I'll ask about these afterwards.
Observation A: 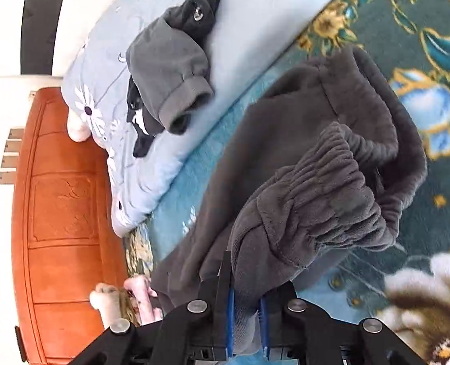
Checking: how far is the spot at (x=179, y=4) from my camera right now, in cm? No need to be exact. 56 centimetres, roughly.
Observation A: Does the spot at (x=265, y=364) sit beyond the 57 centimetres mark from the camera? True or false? False
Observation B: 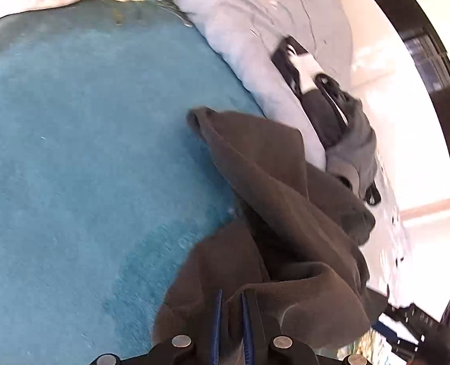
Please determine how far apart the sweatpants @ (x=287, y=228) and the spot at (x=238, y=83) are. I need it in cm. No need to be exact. They're about 31 centimetres apart.
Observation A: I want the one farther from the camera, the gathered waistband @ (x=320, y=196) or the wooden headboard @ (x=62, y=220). The wooden headboard lies farther out.
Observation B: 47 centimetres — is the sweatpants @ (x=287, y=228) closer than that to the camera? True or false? True
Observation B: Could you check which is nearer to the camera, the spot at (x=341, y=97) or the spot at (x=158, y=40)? The spot at (x=158, y=40) is the nearer one.
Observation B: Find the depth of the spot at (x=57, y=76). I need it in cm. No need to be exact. Its depth is about 19 centimetres.
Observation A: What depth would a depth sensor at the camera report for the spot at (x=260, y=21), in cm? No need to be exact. 26 centimetres from the camera.
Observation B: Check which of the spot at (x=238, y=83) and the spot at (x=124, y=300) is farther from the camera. the spot at (x=238, y=83)
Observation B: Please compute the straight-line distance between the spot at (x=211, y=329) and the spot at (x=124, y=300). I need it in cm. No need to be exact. 12 centimetres or so.
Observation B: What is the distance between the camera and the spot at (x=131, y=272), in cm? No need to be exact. I'd say 18 centimetres.
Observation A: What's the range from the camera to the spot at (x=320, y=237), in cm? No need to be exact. The spot at (x=320, y=237) sits about 9 centimetres away.
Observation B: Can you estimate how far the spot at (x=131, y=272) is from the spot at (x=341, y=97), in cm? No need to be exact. That's roughly 60 centimetres.
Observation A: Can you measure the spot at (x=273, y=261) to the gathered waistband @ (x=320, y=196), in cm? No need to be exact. roughly 3 centimetres
